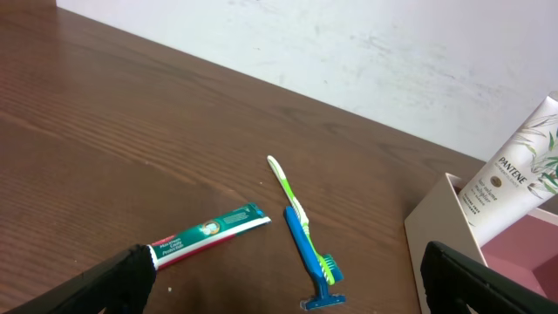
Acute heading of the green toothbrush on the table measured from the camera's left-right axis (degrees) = 46
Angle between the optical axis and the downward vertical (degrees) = 54
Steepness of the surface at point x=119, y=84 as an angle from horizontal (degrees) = 0
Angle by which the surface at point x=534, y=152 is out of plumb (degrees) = 19
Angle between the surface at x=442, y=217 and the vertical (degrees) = 0
